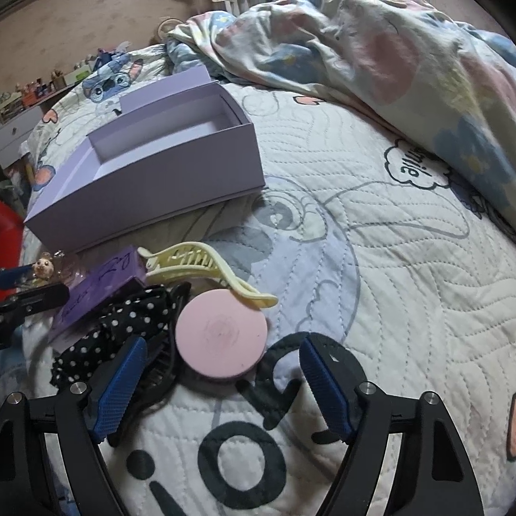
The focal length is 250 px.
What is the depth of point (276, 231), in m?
0.182
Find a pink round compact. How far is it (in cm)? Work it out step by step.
Pixel: (220, 334)
Edges: (182, 309), (257, 361)
Apparent size = √((257 - 182)² + (361 - 309)²) = 91 px
True size ≈ 5.0 cm
Depth = focal length · true size / apparent size = 250 · 5.0 / 91 = 13.7 cm
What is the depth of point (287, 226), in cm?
18.3
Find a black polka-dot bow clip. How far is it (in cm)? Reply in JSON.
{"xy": [145, 314], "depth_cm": 12.6}
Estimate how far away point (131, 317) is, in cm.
12.2
